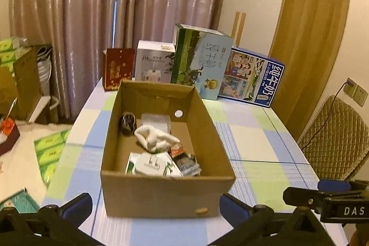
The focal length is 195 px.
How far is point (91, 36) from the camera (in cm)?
137.3
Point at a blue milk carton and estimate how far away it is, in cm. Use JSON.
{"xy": [252, 78], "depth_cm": 71.9}
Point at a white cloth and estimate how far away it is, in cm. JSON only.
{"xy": [155, 138], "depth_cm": 47.4}
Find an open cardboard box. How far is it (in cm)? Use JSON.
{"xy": [167, 193], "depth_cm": 30.3}
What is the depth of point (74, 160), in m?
0.447
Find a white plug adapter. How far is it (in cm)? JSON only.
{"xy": [151, 163], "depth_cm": 38.3}
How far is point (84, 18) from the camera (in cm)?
125.4
